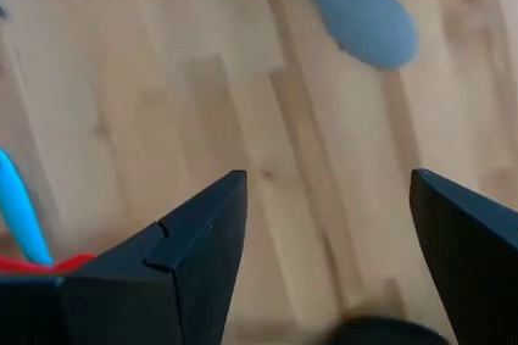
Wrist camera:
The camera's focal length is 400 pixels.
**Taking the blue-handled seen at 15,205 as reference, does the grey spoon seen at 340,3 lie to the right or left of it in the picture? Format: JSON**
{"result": "right"}

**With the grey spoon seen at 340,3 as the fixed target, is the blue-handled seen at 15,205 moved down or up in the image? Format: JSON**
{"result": "up"}

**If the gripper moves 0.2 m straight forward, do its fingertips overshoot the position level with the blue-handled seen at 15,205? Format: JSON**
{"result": true}

